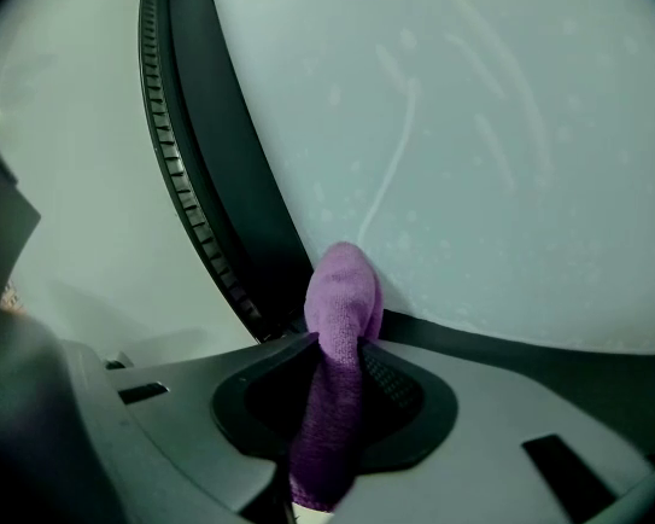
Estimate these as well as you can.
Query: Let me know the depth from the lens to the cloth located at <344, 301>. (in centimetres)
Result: 10.9 cm
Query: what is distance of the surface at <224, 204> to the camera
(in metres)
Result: 0.149 m
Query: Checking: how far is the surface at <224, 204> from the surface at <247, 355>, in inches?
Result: 5.1 in
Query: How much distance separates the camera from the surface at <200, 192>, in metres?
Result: 0.136 m
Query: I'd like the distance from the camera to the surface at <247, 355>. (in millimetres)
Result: 77 mm
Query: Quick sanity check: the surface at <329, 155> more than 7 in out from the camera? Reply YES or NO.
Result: NO
